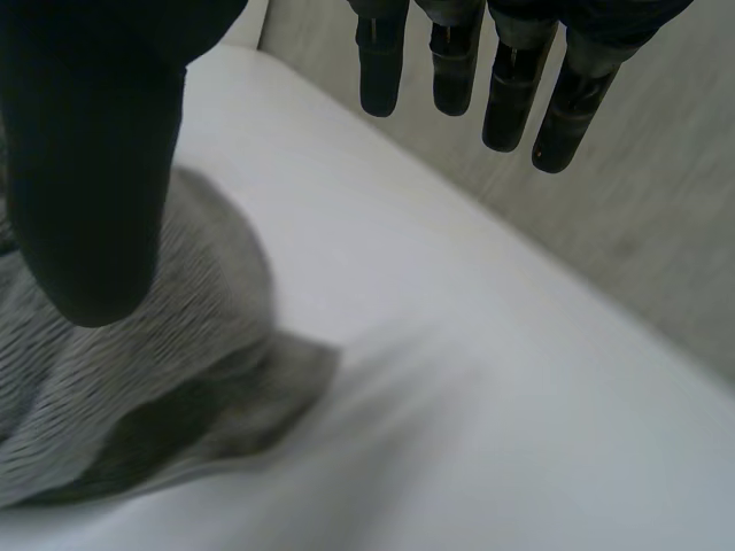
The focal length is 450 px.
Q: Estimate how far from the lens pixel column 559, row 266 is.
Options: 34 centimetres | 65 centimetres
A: 65 centimetres
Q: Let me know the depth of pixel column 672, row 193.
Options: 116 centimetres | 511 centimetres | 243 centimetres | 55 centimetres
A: 55 centimetres
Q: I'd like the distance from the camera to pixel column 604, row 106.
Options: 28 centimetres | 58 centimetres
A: 58 centimetres
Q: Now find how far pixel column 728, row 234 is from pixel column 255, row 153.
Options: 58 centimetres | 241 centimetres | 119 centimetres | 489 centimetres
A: 58 centimetres
